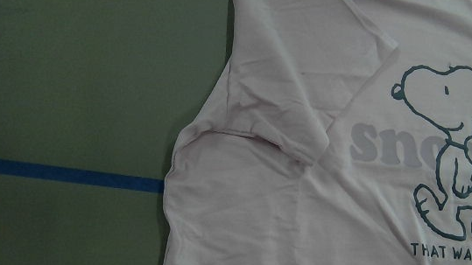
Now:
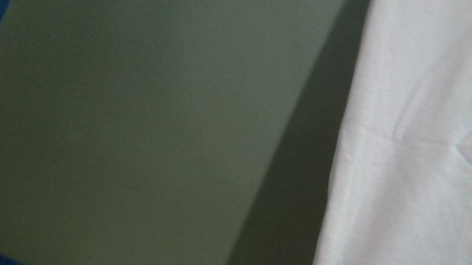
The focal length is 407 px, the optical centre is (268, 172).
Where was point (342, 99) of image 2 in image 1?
out of view
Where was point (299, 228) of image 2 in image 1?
out of view
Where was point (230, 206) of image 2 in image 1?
out of view
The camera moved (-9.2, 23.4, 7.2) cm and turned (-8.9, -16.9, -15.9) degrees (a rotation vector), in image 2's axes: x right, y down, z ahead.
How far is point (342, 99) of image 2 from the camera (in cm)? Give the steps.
Match in image 1: out of view, so can't triangulate
Depth ≈ 21.9 cm
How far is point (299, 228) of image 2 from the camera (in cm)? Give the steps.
Match in image 1: out of view, so can't triangulate
Depth ≈ 21.5 cm
